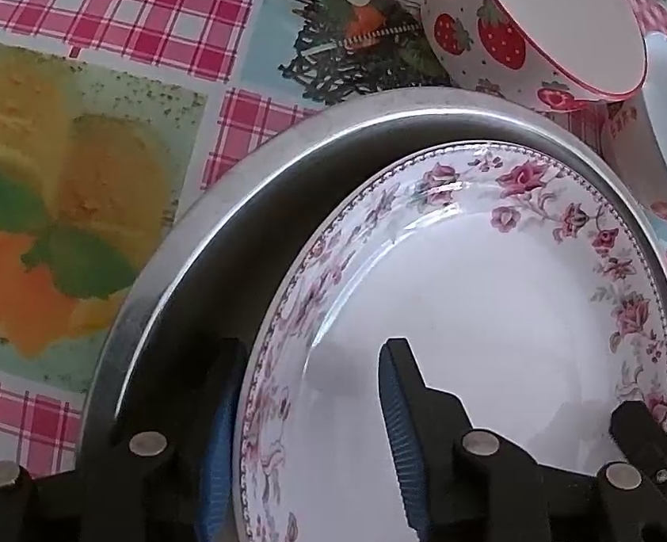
Which is closer to where the photo was taken from, the spot at 510,421 or the spot at 1,311?
the spot at 1,311
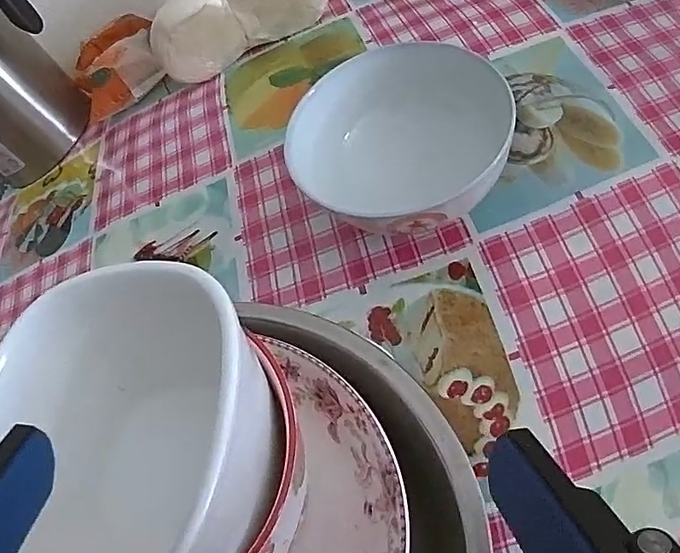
Which is closer to where the photo was taken from, the spot at 22,120 or the spot at 300,125?
the spot at 300,125
